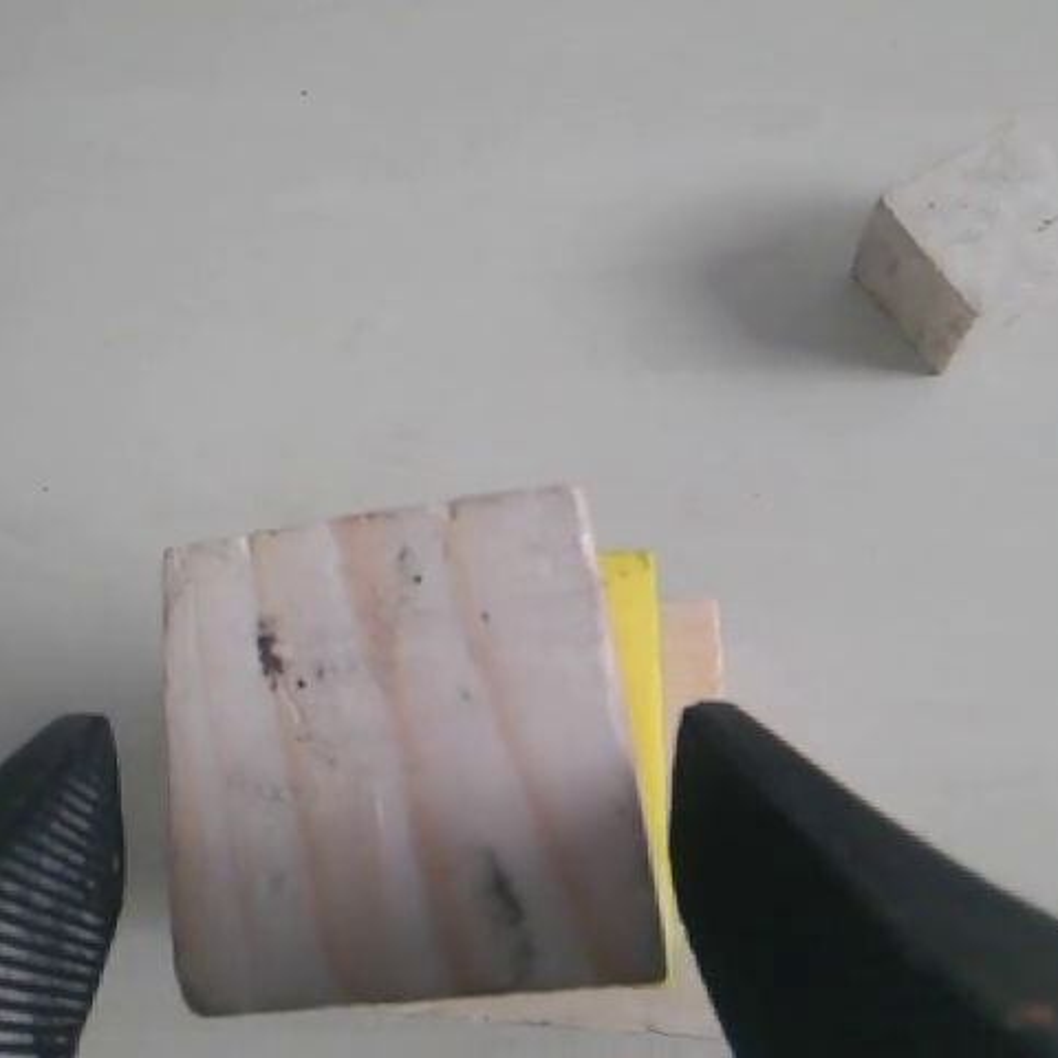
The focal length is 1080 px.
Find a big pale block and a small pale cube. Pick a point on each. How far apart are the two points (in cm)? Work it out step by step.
Big pale block: at (408, 799), depth ≈ 10.5 cm
Small pale cube: at (986, 232), depth ≈ 26.7 cm
Offset across the image ≈ 17.2 cm
Depth offset = 26.7 - 10.5 = 16.2 cm
Total distance = √(offset across the image² + depth offset²) = √(17.2² + 16.2²) = 23.6 cm
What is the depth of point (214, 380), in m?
0.355
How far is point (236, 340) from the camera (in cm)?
35.8
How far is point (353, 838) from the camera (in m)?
0.105
